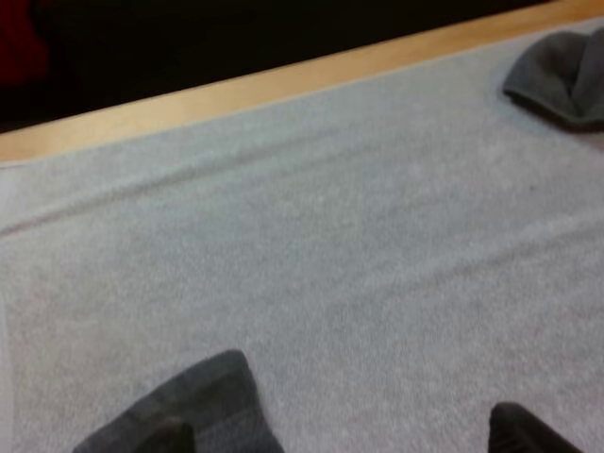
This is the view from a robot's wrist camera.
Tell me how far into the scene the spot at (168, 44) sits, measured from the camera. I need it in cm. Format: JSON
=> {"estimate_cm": 81.0}
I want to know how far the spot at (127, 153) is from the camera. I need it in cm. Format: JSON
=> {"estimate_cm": 44.2}
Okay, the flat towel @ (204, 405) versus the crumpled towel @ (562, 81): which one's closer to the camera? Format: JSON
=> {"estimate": "flat towel"}
